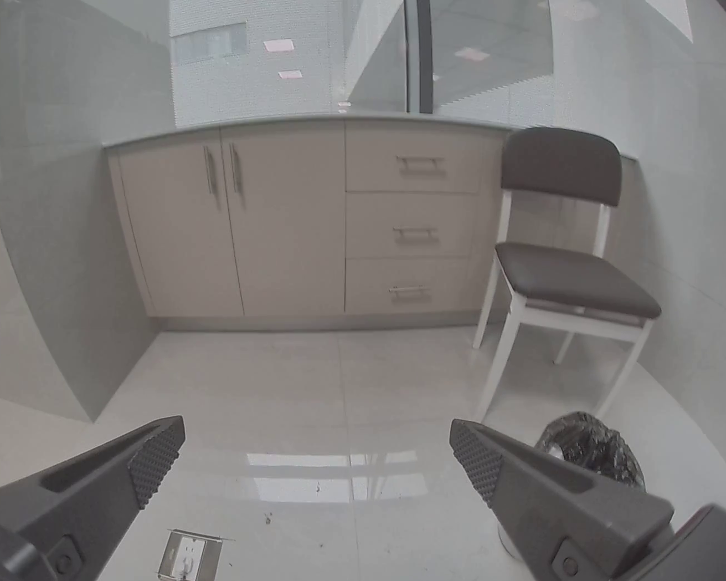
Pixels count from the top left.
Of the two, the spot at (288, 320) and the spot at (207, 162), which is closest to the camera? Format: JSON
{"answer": "spot at (207, 162)"}
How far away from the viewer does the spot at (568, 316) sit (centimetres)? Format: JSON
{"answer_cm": 58.3}
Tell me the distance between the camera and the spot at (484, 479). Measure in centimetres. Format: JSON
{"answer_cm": 7.7}
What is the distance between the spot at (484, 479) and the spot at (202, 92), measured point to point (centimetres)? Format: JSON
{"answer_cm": 164.5}
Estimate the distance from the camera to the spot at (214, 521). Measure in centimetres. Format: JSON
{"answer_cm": 46.6}
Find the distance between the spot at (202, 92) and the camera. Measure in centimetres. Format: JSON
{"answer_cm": 107.6}
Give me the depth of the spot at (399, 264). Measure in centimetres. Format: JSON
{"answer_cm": 100.3}
